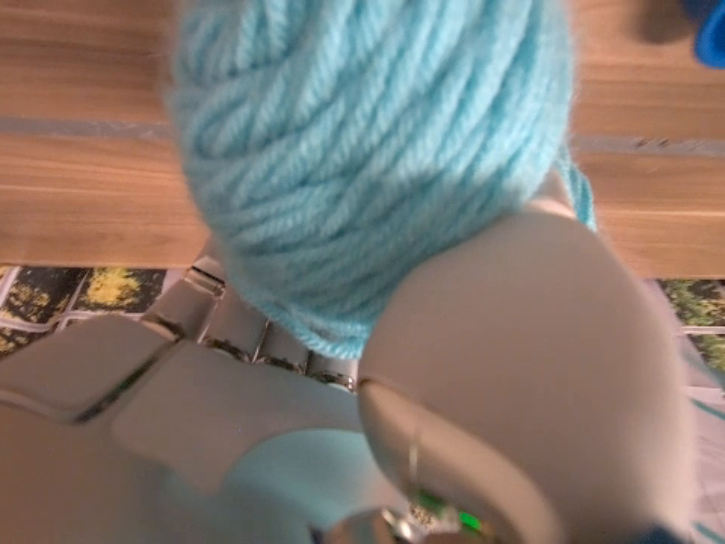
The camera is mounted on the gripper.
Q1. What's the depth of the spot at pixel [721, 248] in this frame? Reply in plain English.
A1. The spot at pixel [721, 248] lies at roughly 59.7 cm from the camera.

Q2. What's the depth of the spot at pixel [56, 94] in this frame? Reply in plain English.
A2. The spot at pixel [56, 94] lies at roughly 25.6 cm from the camera.

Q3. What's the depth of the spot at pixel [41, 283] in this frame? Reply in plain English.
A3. The spot at pixel [41, 283] lies at roughly 46.0 cm from the camera.

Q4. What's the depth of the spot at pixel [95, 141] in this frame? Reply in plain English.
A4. The spot at pixel [95, 141] lies at roughly 29.6 cm from the camera.

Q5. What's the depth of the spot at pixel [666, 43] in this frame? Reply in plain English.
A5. The spot at pixel [666, 43] lies at roughly 29.5 cm from the camera.

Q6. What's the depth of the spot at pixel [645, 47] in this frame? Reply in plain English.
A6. The spot at pixel [645, 47] lies at roughly 29.6 cm from the camera.

